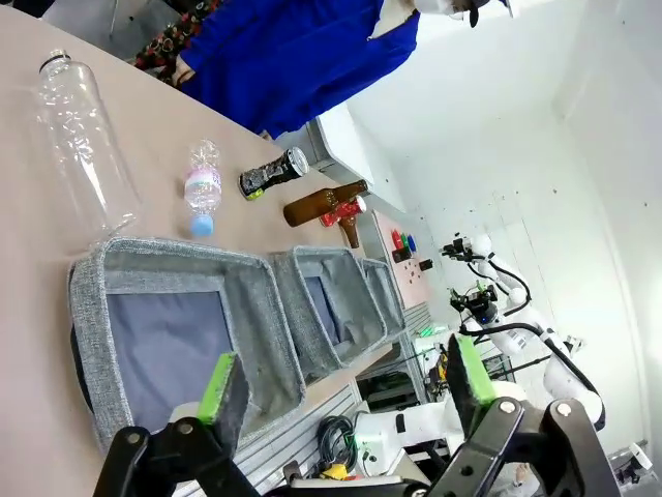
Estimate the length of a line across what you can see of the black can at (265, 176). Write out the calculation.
Real size: about 13.5 cm
Endpoints: (240, 190), (305, 157)
Size in pixels = sqrt((305 - 240)^2 + (190 - 157)^2) = 73 px
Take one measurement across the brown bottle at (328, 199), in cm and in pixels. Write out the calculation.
Real size: about 18.9 cm
Endpoints: (286, 217), (366, 183)
Size in pixels = sqrt((366 - 286)^2 + (217 - 183)^2) = 87 px
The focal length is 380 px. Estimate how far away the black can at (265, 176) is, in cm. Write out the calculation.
Depth = focal length * real size / size in pixels = 380 * 13.5 / 73 = 70.3 cm
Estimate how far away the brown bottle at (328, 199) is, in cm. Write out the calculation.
Depth = focal length * real size / size in pixels = 380 * 18.9 / 87 = 82.6 cm
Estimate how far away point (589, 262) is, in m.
2.984
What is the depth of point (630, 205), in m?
2.646
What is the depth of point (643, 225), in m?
2.514
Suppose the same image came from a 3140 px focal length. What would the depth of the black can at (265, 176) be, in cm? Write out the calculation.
Depth = focal length * real size / size in pixels = 3140 * 13.5 / 73 = 580.7 cm
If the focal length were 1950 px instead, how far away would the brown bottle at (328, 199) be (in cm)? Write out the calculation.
Depth = focal length * real size / size in pixels = 1950 * 18.9 / 87 = 423.6 cm
